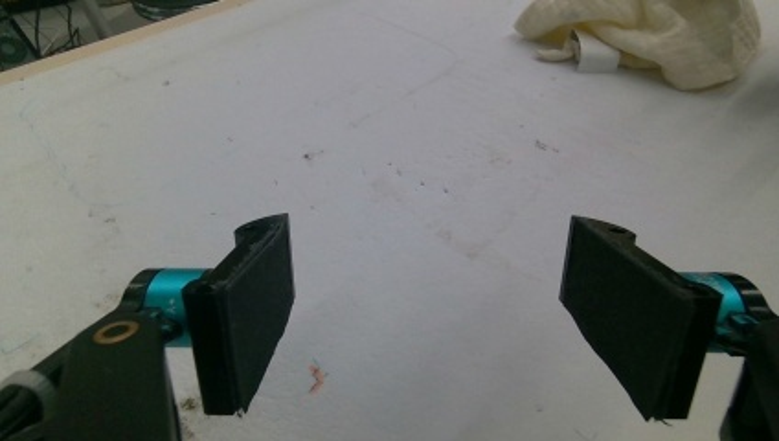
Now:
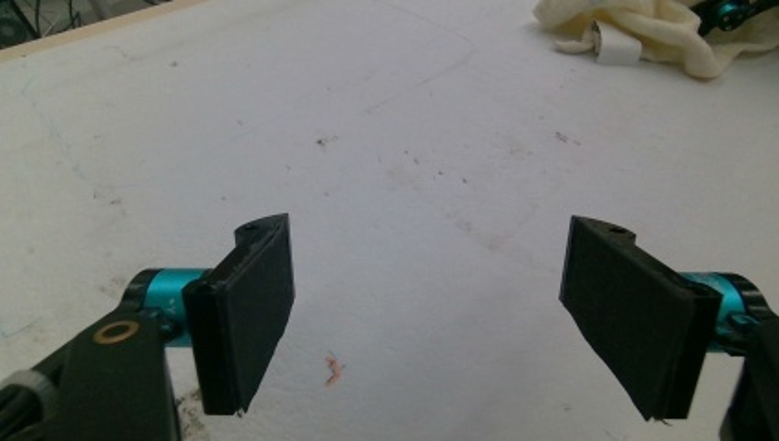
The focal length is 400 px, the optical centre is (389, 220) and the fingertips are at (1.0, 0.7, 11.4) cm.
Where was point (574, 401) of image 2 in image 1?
[546, 403]
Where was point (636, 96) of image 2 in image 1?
[615, 103]
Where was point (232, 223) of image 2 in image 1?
[222, 236]
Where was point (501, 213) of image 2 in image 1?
[481, 221]
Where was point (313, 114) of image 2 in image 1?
[300, 129]
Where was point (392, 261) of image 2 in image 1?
[374, 271]
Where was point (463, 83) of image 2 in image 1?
[446, 94]
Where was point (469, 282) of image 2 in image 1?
[448, 289]
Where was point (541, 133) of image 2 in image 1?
[521, 141]
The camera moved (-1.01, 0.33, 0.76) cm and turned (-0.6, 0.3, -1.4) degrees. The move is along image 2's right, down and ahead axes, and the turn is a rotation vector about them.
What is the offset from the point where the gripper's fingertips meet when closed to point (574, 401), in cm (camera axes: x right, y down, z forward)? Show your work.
In image 1: (546, 403)
Lens distortion: small
With the camera's turn undone = (546, 403) rotated by (0.6, -0.3, 1.4) degrees = (538, 401)
Shift in x = 538 - 574 = -36 px
Pixels from centre = 538 - 389 = 149 px
Depth = (focal length * move right - pixels from centre * move ahead) / shift = (400 * (-1.01) - 149 * 0.76) / (-36) = (-404 - 113.24) / (-36) = -517.24 / (-36) = 14.4 cm
Right of the camera = (x - centre x) * depth / focal length = (574 - 389) * 14.4 / 400 = 6.7 cm
Down from the camera = (y - centre y) * depth / focal length = (401 - 220) * 14.4 / 400 = 6.5 cm
Offset = (right, down, depth) - fingertips = (6.7, 6.5, 14.4) - (1.0, 0.7, 11.4) = (5.7, 5.8, 3.0) cm
Between the fingers? no
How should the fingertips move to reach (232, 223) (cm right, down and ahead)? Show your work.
In image 1: (222, 236)
Lens distortion: small
With the camera's turn undone = (222, 236) rotated by (0.6, -0.3, 1.4) degrees = (219, 228)
Shift in x = 219 - 232 = -13 px
Pixels from centre = 219 - 389 = -170 px
Depth = (focal length * move right - pixels from centre * move ahead) / shift = (400 * (-1.01) - (-170) * 0.76) / (-13) = (-404 - (-129.2)) / (-13) = -274.8 / (-13) = 21.1 cm
Right of the camera = (x - centre x) * depth / focal length = (232 - 389) * 21.1 / 400 = -8.3 cm
Down from the camera = (y - centre y) * depth / focal length = (223 - 220) * 21.1 / 400 = 0.2 cm
Offset = (right, down, depth) - fingertips = (-8.3, 0.2, 21.1) - (1.0, 0.7, 11.4) = (-9.3, -0.5, 9.7) cm
Between the fingers? no
